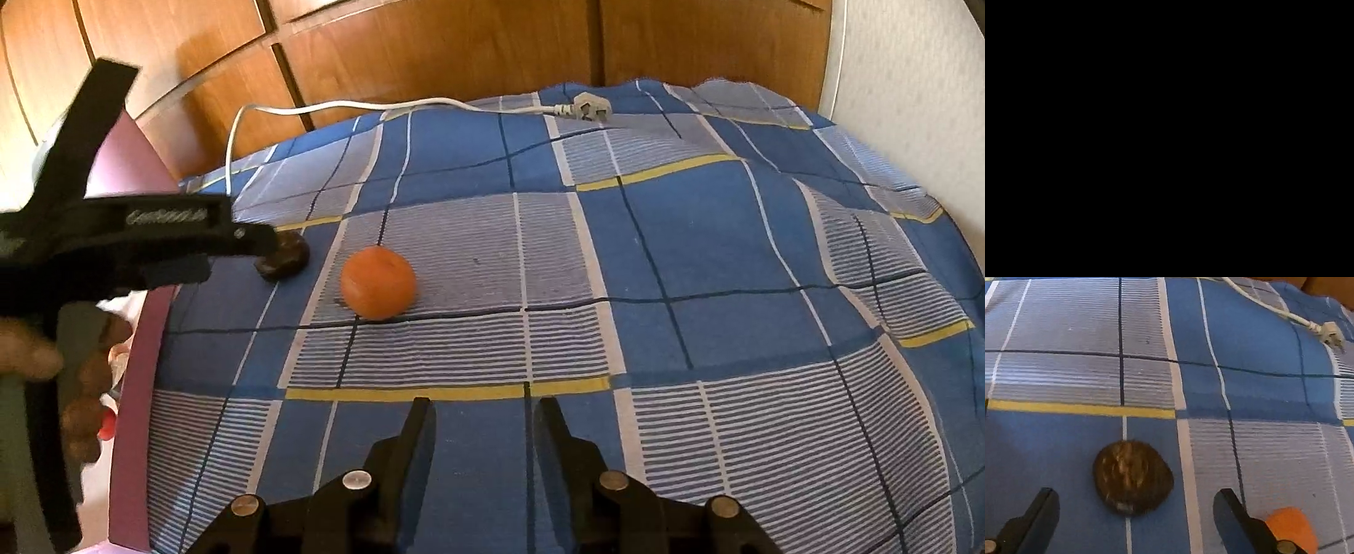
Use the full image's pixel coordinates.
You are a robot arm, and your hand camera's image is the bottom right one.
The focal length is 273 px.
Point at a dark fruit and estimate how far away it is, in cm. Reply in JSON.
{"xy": [1133, 484], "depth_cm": 13.8}
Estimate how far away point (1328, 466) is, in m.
0.187
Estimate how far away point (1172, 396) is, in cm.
19.4
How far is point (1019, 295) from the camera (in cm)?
22.5
